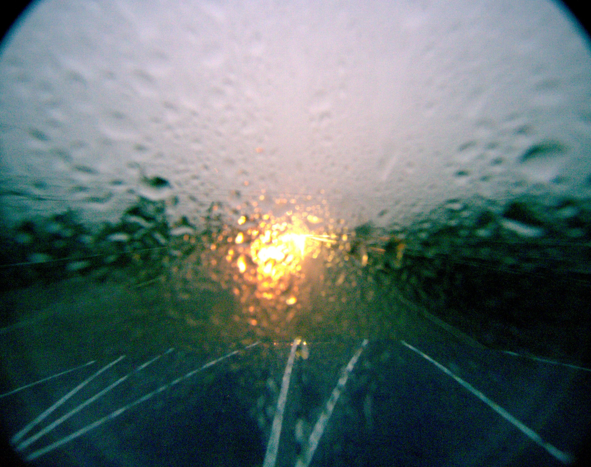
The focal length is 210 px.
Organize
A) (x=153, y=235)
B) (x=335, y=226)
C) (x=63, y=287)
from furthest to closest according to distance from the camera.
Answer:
(x=153, y=235) > (x=63, y=287) > (x=335, y=226)

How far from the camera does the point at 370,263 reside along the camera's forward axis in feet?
32.5

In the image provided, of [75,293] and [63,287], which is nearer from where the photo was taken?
[75,293]

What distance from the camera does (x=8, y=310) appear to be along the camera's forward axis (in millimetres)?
5060

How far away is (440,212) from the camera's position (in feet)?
107

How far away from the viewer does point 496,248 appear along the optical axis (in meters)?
18.1

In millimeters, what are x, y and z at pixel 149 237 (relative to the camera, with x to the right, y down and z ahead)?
(-12325, 186, 17410)

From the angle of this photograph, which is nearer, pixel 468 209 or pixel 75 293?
pixel 75 293

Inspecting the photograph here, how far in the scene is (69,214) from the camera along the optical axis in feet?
256

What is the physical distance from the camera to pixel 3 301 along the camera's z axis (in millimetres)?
5774

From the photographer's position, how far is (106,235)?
162ft

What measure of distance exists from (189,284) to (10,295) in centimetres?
525

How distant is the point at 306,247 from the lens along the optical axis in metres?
6.57

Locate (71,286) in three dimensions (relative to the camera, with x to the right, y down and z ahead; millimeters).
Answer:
(-8072, 1800, 7447)

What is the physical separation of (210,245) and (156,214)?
19.6 feet

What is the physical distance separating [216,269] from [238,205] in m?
38.3

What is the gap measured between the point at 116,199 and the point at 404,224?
2016 inches

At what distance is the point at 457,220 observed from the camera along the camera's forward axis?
93.0 ft

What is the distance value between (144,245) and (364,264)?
693 inches

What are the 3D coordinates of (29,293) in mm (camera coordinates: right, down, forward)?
(-8387, 1814, 6511)

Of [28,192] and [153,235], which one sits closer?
[153,235]

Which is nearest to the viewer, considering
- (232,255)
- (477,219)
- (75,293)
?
(75,293)

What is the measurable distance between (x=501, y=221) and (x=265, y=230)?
57350 millimetres
